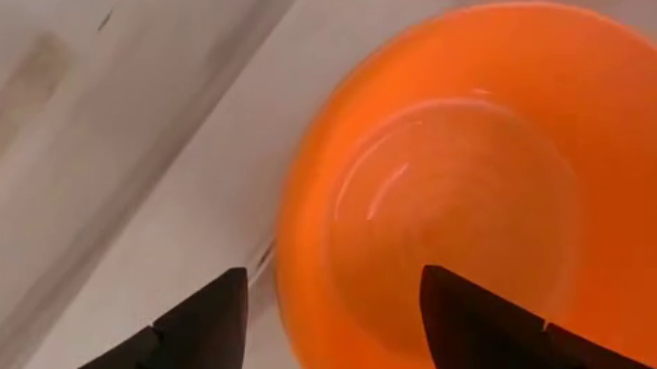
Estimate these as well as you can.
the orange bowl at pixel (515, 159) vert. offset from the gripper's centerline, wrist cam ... 1.9 cm up
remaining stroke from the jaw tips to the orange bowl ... 5.0 cm
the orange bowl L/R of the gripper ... right
